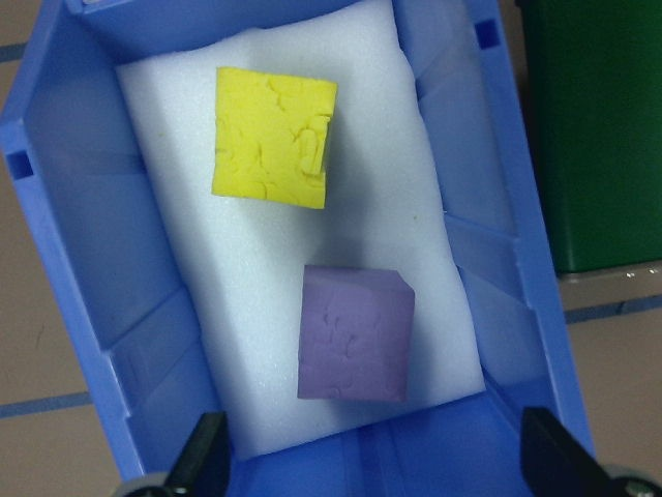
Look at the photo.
Input: Check whether the width of the yellow block seen at column 270, row 137 is under 10 centimeters.
Output: yes
Input: How much distance separates the camera from the yellow block seen at column 270, row 137?
Output: 23.2 centimeters
Input: Report the depth value at the purple block seen at column 352, row 333.
Output: 23.8 centimeters
